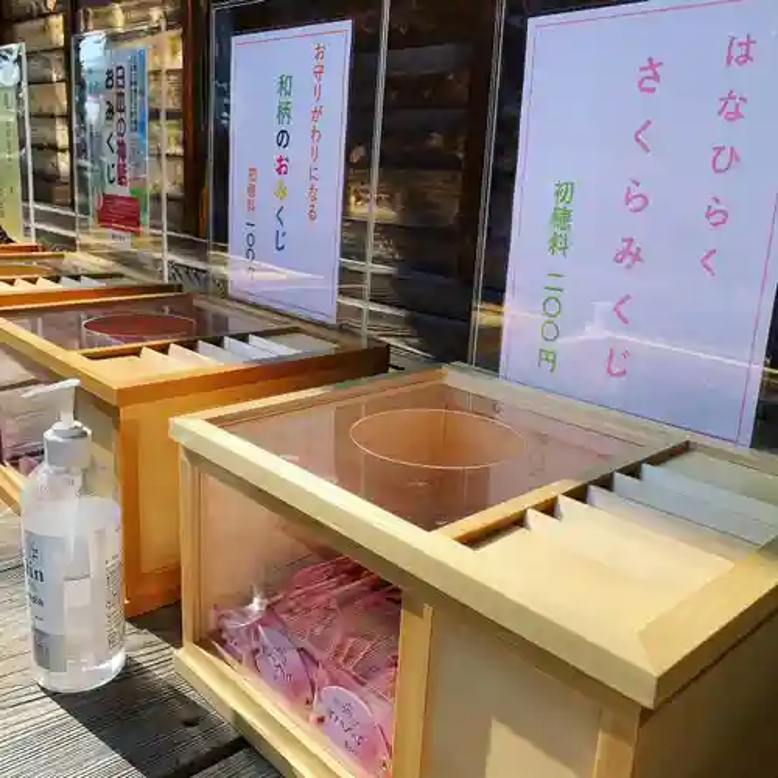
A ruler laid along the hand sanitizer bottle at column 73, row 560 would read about 8 inches.
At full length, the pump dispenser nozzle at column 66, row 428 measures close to 2 inches.
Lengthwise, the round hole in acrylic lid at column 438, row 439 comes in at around 5 inches.
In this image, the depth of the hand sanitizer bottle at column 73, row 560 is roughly 35 inches.
